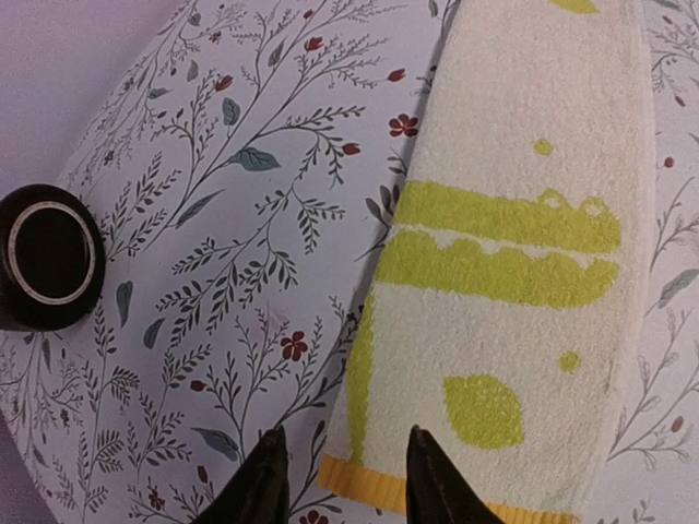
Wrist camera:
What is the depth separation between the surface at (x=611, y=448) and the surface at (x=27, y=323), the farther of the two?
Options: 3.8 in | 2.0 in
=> 2.0 in
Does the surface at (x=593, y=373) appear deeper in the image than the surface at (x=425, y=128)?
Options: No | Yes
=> No
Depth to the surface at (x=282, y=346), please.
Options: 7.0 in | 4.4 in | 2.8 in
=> 7.0 in
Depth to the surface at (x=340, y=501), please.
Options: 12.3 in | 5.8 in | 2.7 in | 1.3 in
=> 5.8 in
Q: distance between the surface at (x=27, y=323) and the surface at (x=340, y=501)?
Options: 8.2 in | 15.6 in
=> 8.2 in
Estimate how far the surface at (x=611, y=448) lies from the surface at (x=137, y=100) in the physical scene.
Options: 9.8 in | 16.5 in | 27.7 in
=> 16.5 in
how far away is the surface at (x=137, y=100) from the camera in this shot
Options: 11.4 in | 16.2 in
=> 11.4 in
